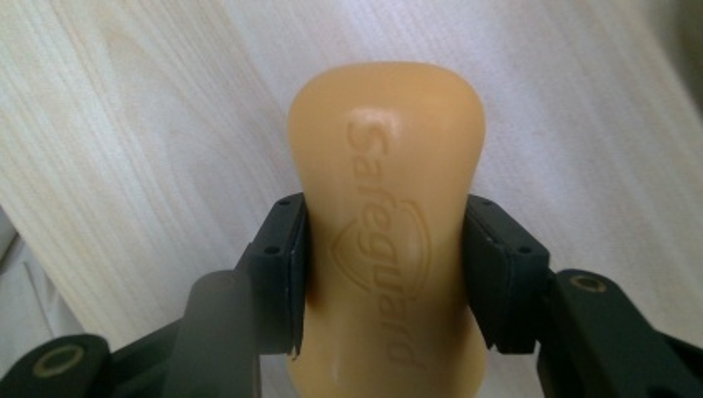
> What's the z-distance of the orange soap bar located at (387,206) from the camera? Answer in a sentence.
The orange soap bar located at (387,206) has a depth from the camera of 69 millimetres.
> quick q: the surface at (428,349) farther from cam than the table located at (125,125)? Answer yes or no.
No
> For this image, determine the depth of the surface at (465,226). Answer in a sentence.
Relative to the camera, the surface at (465,226) sits at a depth of 81 millimetres.
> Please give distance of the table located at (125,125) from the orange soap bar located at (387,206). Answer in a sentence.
From the table located at (125,125) to the orange soap bar located at (387,206) it is 102 millimetres.
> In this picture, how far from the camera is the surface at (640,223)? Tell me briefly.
The surface at (640,223) is at a depth of 111 millimetres.
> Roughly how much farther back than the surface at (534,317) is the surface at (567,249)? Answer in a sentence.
The depth gap between the surface at (534,317) and the farther surface at (567,249) is 46 millimetres.
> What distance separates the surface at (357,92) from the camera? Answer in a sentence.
From the lens, the surface at (357,92) is about 70 millimetres away.
